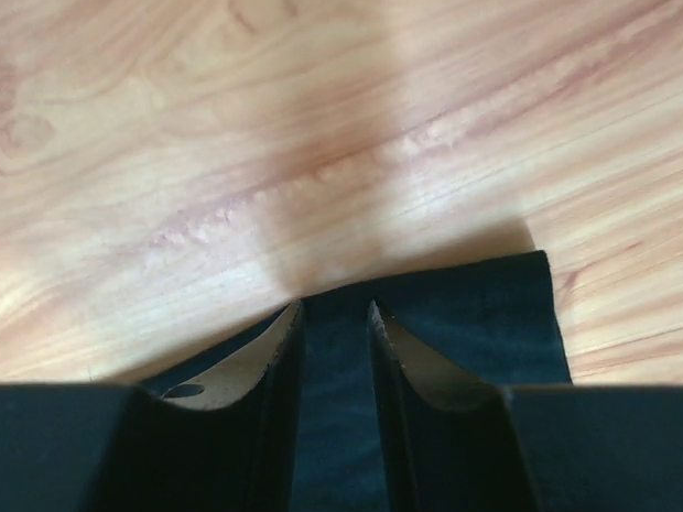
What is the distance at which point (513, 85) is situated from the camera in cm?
11.7

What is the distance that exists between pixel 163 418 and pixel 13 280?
0.139 m

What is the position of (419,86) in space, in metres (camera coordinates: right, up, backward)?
(0.021, 0.046, -0.116)

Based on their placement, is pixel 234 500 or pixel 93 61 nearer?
pixel 234 500

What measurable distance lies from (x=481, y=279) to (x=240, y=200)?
0.270ft

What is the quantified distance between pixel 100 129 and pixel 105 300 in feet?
0.197

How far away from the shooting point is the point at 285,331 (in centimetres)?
10.9

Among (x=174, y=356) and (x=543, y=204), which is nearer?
(x=543, y=204)

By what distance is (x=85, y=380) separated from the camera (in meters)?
0.165

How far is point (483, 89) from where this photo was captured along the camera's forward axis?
0.117 m

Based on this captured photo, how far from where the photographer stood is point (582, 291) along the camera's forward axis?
153mm

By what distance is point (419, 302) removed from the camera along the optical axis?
14.7 centimetres

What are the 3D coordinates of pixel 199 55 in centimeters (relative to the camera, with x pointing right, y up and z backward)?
(-3.7, 5.2, -11.0)

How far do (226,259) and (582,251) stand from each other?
0.394 feet

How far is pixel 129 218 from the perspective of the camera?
132 mm

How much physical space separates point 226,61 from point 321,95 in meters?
0.026

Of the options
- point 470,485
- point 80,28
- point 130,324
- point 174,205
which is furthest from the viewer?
point 130,324

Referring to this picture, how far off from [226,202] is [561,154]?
102 millimetres

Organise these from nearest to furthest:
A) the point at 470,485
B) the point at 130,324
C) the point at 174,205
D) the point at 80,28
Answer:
the point at 470,485
the point at 80,28
the point at 174,205
the point at 130,324

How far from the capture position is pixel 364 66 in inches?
4.45

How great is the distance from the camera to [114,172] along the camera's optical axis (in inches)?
4.90

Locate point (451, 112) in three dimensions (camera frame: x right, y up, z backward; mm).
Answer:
(31, 40, -120)

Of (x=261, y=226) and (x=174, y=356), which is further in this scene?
(x=174, y=356)
